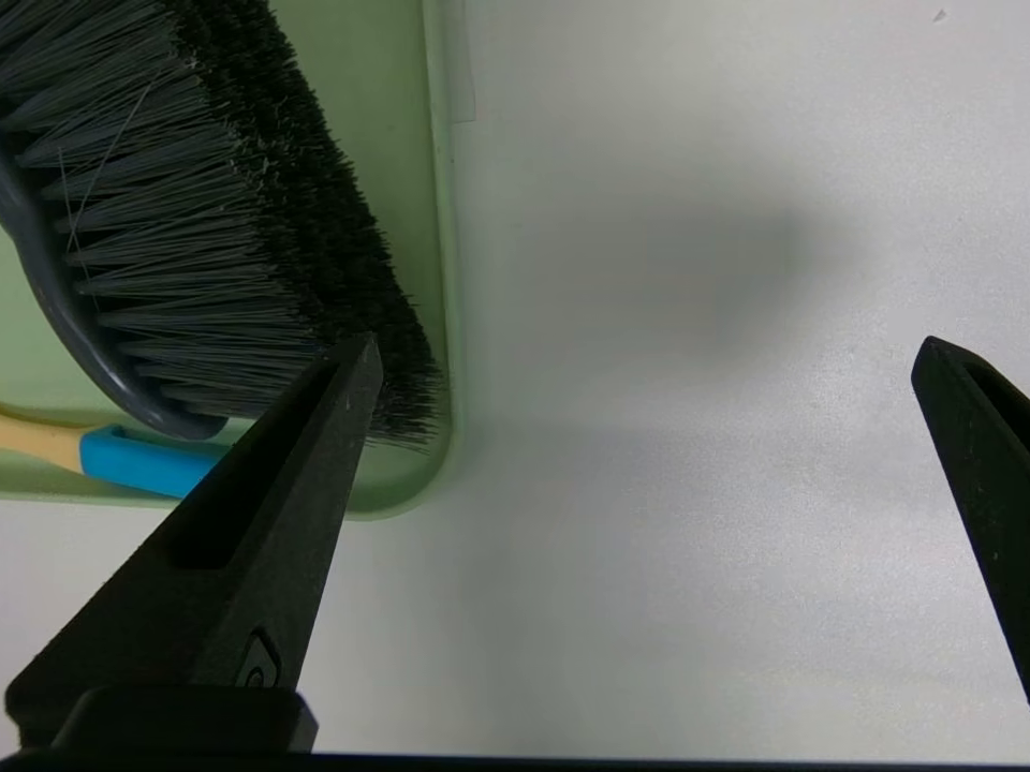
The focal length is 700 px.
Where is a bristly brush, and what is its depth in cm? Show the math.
Position in the image: (128, 110)
Endpoints: (31, 283), (330, 137)
Apparent span = sqrt((330 - 31)^2 + (283 - 137)^2) = 333 px
Real span: about 7.7 cm
Distance from the camera = focal length * real span / apparent span = 700 * 7.7 / 333 = 16.2 cm
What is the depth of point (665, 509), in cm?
20.5
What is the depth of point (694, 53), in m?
0.177
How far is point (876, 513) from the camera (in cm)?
19.6
